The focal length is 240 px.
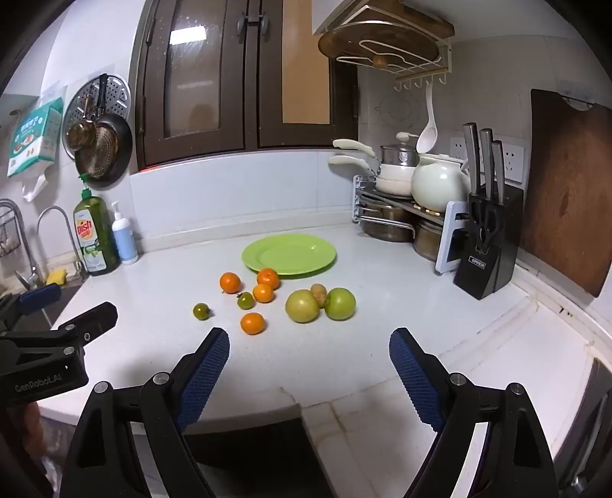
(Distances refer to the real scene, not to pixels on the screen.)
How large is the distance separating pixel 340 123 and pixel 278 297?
2.104 ft

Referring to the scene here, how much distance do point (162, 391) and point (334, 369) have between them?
0.802 ft

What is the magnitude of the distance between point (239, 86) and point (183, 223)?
1.524ft

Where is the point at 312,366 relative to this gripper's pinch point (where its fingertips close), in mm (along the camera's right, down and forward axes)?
(2, 94, 151)

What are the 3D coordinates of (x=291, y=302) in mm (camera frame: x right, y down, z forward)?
(-27, 58, 345)

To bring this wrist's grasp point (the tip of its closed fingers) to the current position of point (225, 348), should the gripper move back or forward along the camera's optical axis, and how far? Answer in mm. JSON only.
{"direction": "back", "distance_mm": 24}

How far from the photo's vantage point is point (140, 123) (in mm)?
489

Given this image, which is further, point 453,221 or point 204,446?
point 453,221

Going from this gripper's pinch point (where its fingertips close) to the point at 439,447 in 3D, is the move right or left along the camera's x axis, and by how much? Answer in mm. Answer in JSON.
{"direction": "right", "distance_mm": 35}

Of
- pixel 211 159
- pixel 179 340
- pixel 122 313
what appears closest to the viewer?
pixel 179 340

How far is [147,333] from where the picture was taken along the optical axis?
31.4 centimetres

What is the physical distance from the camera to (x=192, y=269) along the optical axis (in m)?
0.512

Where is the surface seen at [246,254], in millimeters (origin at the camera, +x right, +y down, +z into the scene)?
(-149, -21, 541)

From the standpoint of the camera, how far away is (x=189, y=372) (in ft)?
0.242

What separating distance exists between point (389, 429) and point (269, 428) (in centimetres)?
13.3

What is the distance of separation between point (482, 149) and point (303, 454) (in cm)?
49.1

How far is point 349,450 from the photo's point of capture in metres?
0.175

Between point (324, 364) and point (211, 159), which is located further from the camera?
point (211, 159)

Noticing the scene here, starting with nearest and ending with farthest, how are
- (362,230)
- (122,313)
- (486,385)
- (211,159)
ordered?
(486,385)
(122,313)
(211,159)
(362,230)

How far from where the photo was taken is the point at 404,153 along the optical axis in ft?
1.843

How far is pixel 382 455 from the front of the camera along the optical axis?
0.166 metres

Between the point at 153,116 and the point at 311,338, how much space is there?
76.8 cm

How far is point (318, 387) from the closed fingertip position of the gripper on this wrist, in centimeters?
16.3

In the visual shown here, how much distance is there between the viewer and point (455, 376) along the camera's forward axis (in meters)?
0.069

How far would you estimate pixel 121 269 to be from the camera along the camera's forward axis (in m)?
0.513

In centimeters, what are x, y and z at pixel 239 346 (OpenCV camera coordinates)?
(-9.9, 11.6, 30.9)

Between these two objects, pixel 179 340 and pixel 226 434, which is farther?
pixel 179 340
